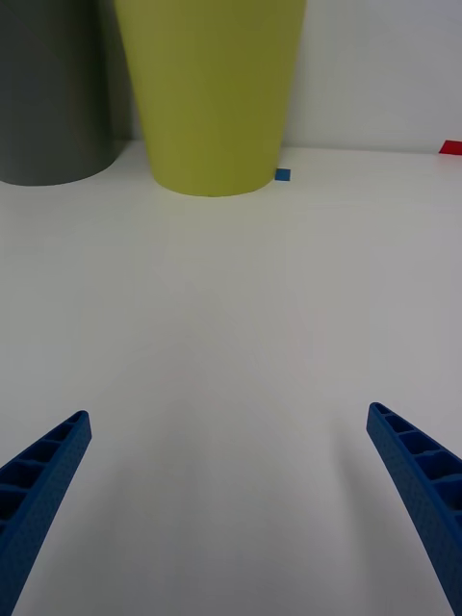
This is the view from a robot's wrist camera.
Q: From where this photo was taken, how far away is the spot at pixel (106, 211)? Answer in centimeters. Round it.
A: 41 cm
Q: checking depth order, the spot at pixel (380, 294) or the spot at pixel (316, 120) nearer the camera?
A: The spot at pixel (380, 294)
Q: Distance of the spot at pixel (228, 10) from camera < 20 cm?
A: No
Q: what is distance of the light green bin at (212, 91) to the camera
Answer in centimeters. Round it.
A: 36 cm
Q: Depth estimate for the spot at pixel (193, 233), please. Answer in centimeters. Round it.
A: 37 cm
